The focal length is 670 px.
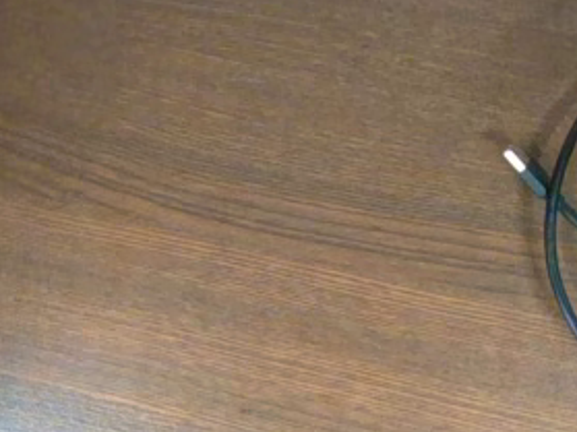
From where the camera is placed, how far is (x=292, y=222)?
370 mm

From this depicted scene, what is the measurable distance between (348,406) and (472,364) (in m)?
0.069

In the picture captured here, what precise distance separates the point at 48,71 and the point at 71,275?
0.121 m

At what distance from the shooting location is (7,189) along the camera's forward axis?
0.396m

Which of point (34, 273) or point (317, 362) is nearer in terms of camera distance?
point (317, 362)

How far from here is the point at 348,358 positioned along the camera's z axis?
0.358 meters

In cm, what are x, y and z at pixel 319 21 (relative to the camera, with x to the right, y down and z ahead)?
(1.8, -10.9, 38.1)

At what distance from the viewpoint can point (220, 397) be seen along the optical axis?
36.5 cm

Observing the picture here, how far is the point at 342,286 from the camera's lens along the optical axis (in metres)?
0.362

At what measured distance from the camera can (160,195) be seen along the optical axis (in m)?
0.383

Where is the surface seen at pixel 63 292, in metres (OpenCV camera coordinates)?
(-0.127, 0.044, 0.384)

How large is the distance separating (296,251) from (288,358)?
0.058 m

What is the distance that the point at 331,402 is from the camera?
0.356 metres

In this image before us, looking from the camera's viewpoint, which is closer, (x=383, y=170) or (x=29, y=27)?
(x=383, y=170)

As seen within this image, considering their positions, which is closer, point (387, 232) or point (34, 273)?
point (387, 232)

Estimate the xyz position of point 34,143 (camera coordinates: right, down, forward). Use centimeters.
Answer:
(-14.7, -4.2, 39.7)

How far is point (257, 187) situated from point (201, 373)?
0.350 ft

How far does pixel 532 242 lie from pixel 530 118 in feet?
0.220

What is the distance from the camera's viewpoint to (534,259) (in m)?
0.350

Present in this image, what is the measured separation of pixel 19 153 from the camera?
39.7 cm

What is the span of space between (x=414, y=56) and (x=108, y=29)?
17.7cm
